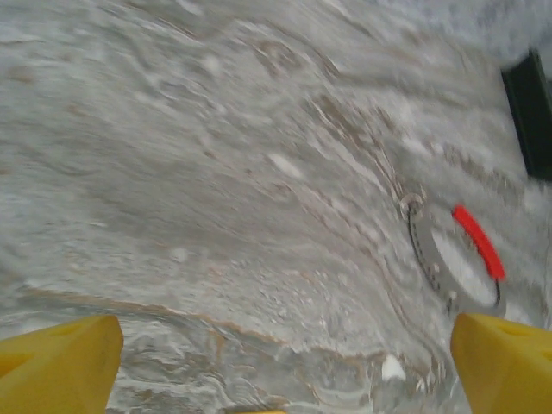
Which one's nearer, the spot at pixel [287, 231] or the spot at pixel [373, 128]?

The spot at pixel [287, 231].

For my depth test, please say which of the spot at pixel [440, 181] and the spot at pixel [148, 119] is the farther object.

The spot at pixel [440, 181].

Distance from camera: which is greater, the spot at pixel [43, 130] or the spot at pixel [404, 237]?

The spot at pixel [404, 237].

